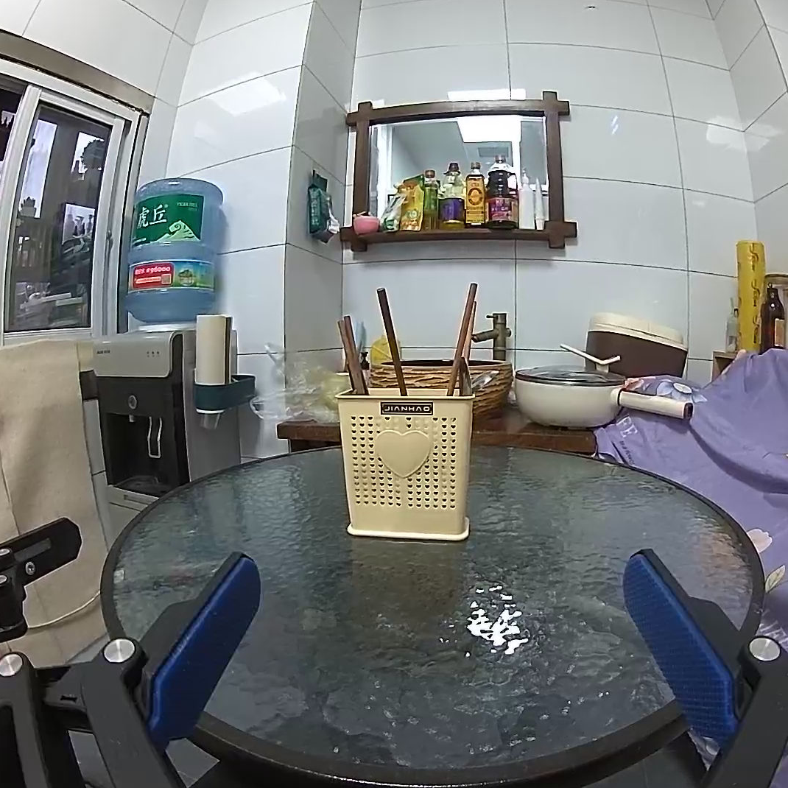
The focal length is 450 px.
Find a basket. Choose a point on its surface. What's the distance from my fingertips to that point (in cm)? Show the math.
Where the fingertips would meet: at (443, 545), depth ≈ 12.9 cm
Basket: at (405, 486), depth ≈ 47.5 cm
Forward = object depth - fingertip depth = 47.5 - 12.9 = 34.6 cm
Right of the fingertips ≈ -3.8 cm
Down from the fingertips ≈ 3.3 cm
Total distance = sqrt(forward^2 + right^2 + down^2) = sqrt(34.6^2 + (-3.8)^2 + 3.3^2) = 35.0 cm
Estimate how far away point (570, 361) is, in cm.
143.9
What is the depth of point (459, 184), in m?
1.331
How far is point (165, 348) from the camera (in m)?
0.904
